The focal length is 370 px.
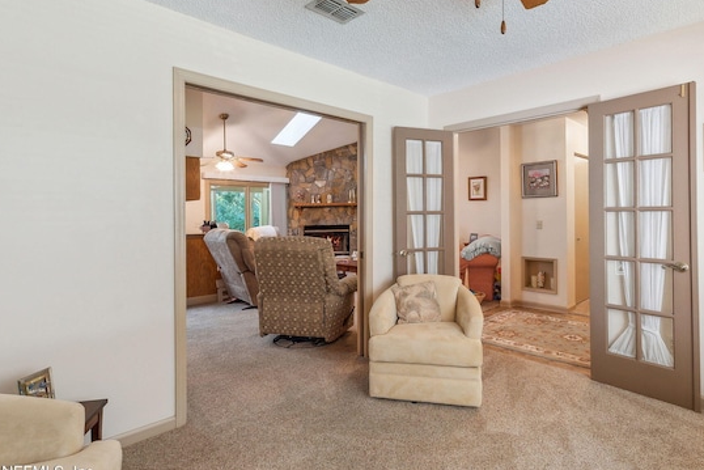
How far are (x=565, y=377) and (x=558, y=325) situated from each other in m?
1.52

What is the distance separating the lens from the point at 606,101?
106 inches

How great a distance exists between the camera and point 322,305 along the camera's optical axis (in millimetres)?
3802

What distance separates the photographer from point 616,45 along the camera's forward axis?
267 centimetres

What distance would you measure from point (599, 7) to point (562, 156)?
2.97 m

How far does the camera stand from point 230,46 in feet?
8.38

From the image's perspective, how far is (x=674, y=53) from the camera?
2.44 metres

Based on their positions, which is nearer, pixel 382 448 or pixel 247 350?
pixel 382 448

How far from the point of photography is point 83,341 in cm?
210

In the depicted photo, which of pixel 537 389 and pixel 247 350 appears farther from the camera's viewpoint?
pixel 247 350

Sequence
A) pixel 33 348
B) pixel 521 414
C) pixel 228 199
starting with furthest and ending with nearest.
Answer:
pixel 228 199 > pixel 521 414 > pixel 33 348

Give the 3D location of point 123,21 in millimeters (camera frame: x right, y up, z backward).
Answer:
(-1305, 1226, -2142)

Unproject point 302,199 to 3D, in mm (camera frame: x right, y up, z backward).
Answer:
(-1068, 793, -8245)

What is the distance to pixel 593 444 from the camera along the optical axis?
207 cm

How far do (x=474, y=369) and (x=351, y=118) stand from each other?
7.39 feet

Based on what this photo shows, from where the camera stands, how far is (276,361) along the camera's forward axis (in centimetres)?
348

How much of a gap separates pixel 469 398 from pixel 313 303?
5.95ft

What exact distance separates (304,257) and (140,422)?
178 cm

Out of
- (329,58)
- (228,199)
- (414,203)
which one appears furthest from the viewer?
(228,199)

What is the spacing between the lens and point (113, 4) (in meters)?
2.10

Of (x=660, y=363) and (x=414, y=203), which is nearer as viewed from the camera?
(x=660, y=363)

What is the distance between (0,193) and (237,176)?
19.9 feet

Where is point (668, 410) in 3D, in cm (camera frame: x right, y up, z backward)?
(207, -114, -241)
